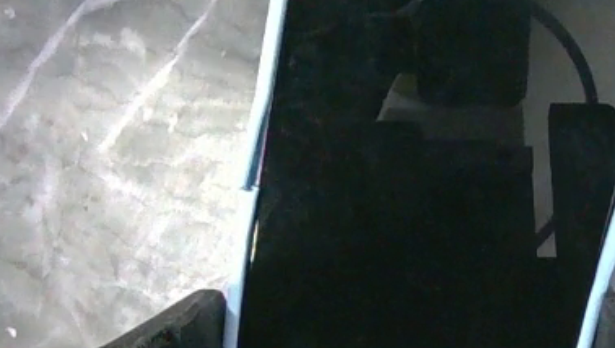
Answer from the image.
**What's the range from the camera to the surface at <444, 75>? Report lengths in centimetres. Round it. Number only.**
13

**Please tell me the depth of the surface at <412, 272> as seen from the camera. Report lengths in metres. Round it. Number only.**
0.14

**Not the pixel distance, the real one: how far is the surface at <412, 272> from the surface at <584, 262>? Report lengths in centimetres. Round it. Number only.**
3

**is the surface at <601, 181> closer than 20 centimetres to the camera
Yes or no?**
yes

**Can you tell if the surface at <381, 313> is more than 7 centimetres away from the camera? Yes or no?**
yes

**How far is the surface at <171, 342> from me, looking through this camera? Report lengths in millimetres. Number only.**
117

